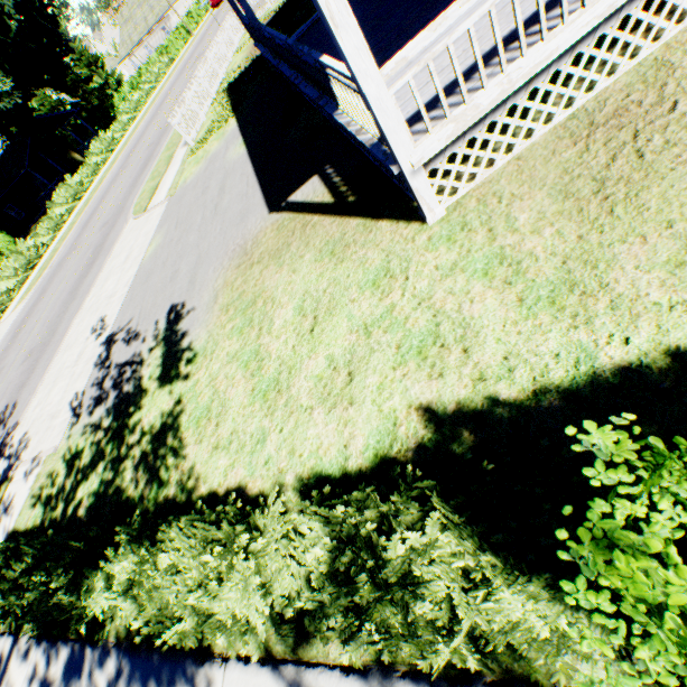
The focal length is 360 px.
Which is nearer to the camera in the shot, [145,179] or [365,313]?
[365,313]

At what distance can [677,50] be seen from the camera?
4.47m

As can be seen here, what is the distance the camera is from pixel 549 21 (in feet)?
15.1

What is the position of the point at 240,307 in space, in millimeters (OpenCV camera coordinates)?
(-2050, -706, 7182)

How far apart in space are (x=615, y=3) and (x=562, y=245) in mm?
2752

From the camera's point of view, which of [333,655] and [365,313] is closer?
[333,655]

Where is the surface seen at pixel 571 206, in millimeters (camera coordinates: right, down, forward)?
(2663, -1593, 4193)

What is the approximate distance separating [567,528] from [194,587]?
3583mm

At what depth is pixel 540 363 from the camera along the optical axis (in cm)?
350

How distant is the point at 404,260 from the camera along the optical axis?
208 inches

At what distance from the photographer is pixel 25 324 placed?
17415 mm

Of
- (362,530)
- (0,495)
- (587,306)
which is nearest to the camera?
(362,530)

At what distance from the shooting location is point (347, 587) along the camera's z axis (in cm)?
274

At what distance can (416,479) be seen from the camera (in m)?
3.16

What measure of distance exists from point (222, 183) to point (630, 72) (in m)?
10.5

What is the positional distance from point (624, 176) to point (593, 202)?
1.35 feet

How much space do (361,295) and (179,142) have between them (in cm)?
1788

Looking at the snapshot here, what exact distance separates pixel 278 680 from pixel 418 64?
6433 mm

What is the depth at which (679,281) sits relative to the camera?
3.20 metres

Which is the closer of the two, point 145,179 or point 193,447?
point 193,447

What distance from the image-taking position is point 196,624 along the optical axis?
3.70 meters

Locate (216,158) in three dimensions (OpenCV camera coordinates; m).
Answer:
(-4.68, -6.84, 13.44)

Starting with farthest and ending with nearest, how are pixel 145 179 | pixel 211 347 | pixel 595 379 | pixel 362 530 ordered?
1. pixel 145 179
2. pixel 211 347
3. pixel 595 379
4. pixel 362 530
